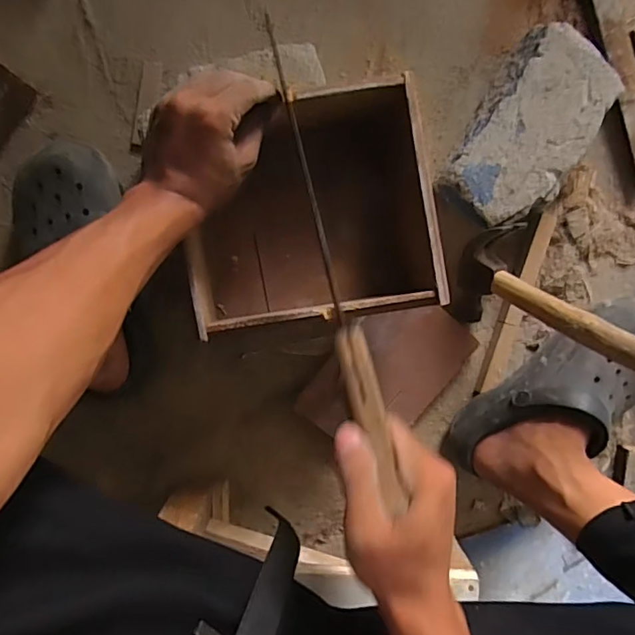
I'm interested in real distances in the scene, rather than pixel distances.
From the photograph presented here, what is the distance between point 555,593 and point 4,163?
842mm

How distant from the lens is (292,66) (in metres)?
0.526

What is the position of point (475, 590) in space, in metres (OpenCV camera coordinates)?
(0.132, 0.228, 0.434)

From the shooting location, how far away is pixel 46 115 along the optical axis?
0.588 metres

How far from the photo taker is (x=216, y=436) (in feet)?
2.072

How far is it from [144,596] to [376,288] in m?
0.342

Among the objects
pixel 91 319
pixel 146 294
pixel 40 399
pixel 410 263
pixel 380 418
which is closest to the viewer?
pixel 40 399

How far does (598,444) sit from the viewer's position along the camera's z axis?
0.537 m

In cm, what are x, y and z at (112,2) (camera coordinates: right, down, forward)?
(-22.5, -34.6, 57.1)

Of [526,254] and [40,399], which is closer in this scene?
[40,399]

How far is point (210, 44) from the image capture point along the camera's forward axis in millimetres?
586

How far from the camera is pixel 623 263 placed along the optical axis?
24.77 inches

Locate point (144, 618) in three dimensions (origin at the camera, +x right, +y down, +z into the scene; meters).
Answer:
(-0.099, 0.173, 0.298)

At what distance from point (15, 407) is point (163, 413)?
0.403 metres

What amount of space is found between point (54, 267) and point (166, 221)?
96 millimetres

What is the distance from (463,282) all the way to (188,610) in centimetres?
43.0

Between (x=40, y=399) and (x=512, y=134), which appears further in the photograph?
(x=512, y=134)

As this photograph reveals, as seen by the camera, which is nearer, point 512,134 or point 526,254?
point 512,134

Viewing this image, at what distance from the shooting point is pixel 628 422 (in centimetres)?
64.9

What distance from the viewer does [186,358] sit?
2.020 ft

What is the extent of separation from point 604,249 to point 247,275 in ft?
1.409

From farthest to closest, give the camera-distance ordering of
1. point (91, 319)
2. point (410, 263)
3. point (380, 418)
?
1. point (410, 263)
2. point (380, 418)
3. point (91, 319)

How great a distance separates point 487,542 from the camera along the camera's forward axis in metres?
0.657
